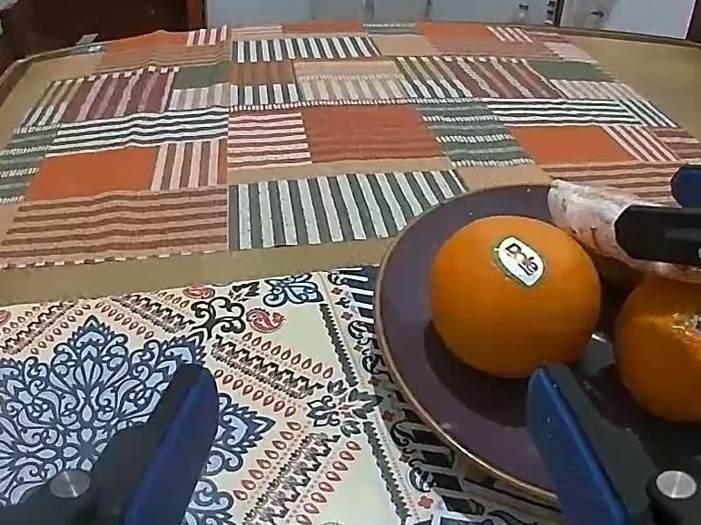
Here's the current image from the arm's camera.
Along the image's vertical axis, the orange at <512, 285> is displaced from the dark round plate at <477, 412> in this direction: up.
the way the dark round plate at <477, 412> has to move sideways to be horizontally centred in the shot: left.
